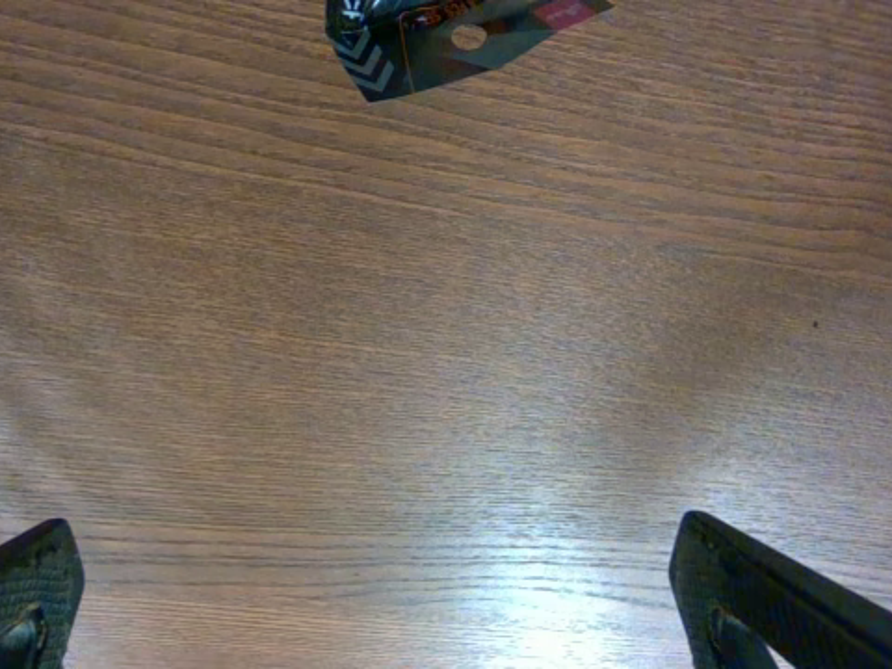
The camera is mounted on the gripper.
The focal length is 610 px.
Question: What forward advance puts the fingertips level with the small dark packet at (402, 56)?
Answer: 11.7 cm or so.

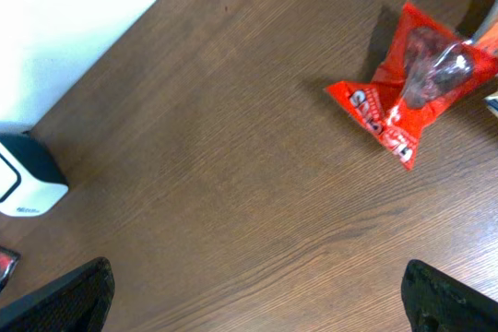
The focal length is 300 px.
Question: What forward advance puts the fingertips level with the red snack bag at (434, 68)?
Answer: 22.9 cm or so.

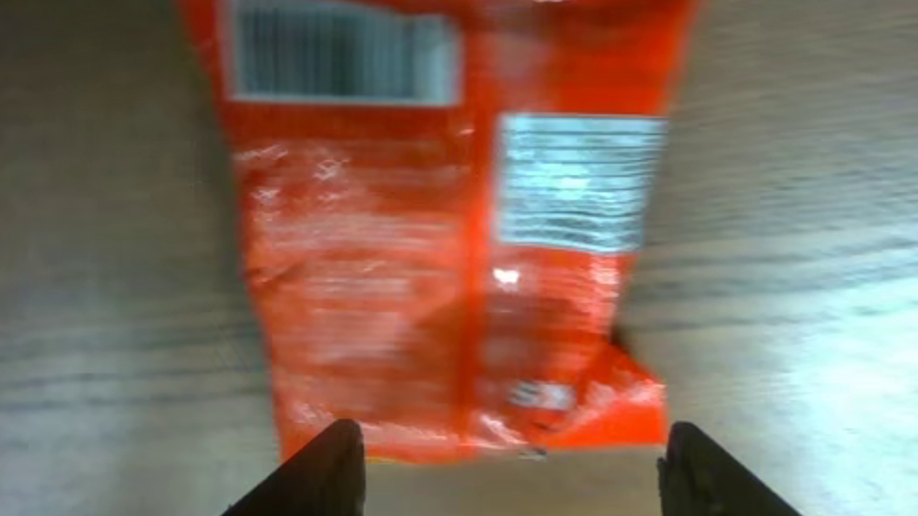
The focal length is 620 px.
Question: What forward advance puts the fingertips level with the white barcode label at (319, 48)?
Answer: 6.9 cm or so.

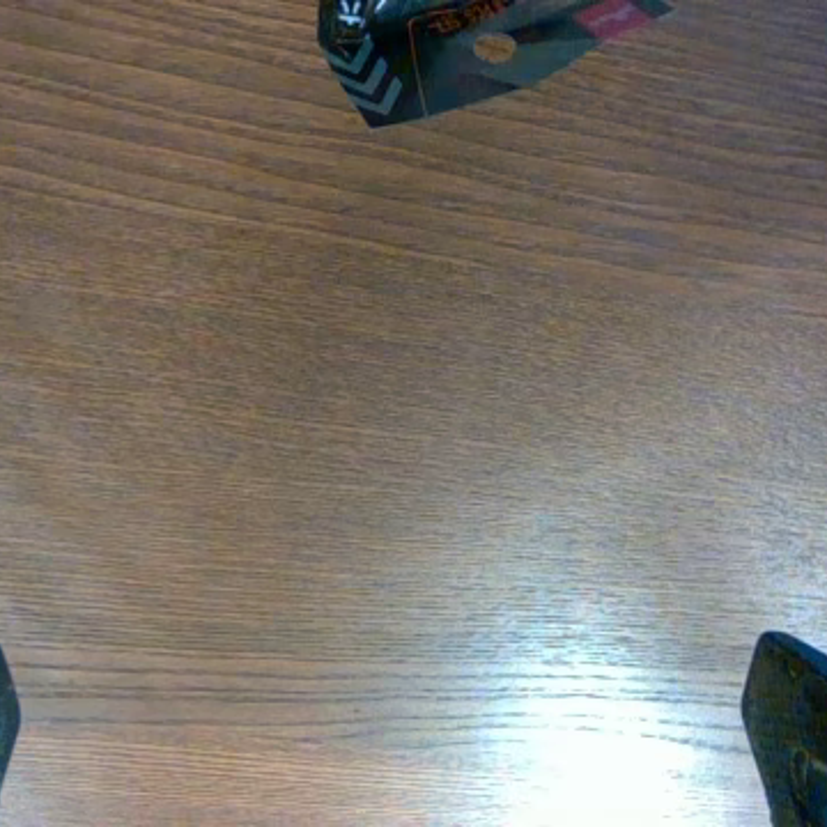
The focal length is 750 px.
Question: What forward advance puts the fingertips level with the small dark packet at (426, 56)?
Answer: 12.1 cm or so.

